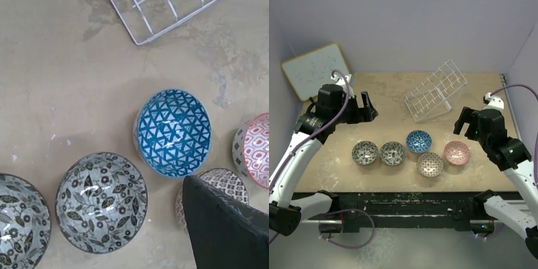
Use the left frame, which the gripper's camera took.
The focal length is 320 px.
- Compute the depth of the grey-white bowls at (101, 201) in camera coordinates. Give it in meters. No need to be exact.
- Looks like 0.42 m.
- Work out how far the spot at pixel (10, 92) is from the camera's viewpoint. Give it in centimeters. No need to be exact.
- 38 cm from the camera.
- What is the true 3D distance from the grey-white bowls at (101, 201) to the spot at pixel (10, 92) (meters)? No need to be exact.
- Roughly 0.18 m.
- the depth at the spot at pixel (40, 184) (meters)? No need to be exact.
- 0.39 m from the camera.
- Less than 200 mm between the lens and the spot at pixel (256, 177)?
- No.
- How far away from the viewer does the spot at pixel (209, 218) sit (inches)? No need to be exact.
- The camera is 5 in from the spot at pixel (209, 218).
